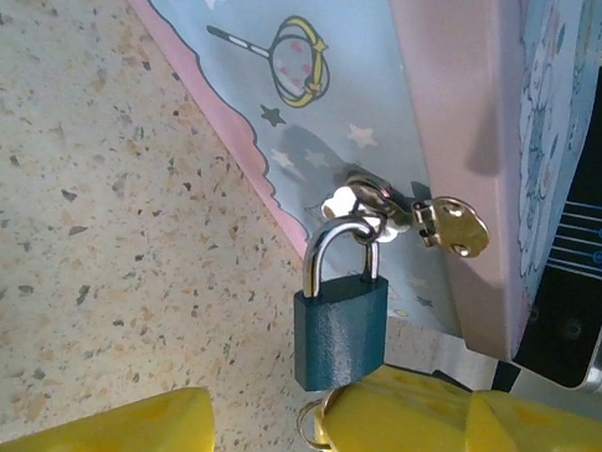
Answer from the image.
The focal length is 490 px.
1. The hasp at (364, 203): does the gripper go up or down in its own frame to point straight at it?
up
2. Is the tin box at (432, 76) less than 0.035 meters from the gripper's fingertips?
No
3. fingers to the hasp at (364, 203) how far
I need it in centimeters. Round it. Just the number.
5
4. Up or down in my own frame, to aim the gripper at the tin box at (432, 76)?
up
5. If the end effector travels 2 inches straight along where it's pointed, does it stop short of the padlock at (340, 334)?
No
